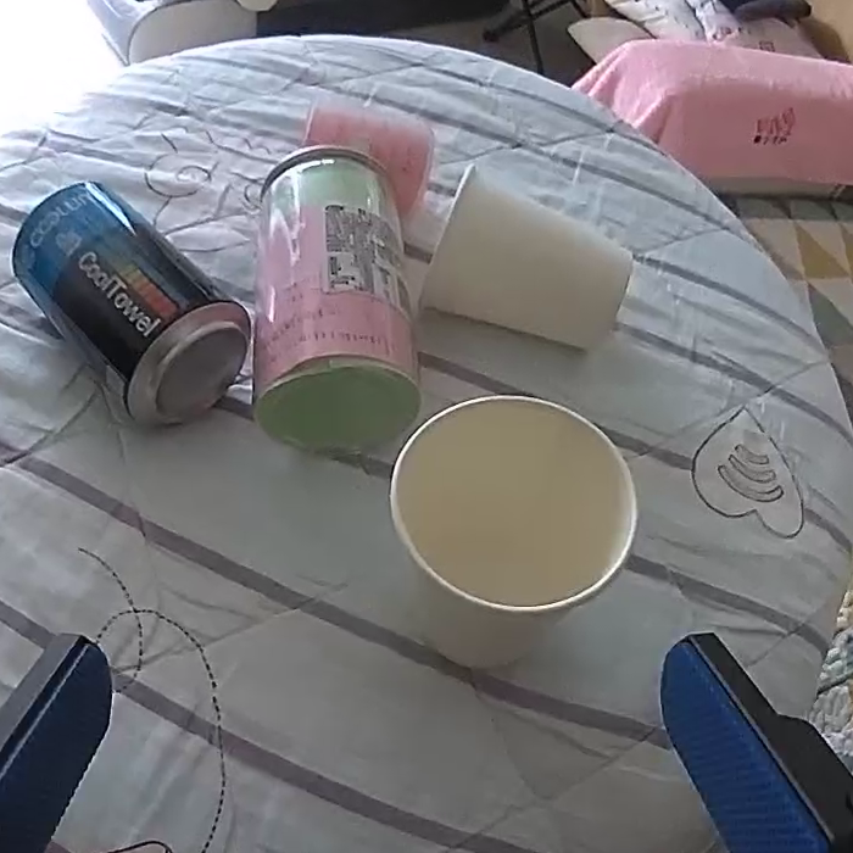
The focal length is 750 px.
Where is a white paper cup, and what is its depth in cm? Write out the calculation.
Pixel: (516, 261)
Edges: (508, 328), (554, 210)
Size in the image = √((554 - 508)² + (328 - 210)²) = 127 px
Real size ≈ 5.9 cm
Distance = focal length × real size / size in the image = 750 × 5.9 / 127 = 34.8 cm
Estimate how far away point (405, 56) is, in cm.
50.0
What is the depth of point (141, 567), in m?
0.28
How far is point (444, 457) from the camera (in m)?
0.25
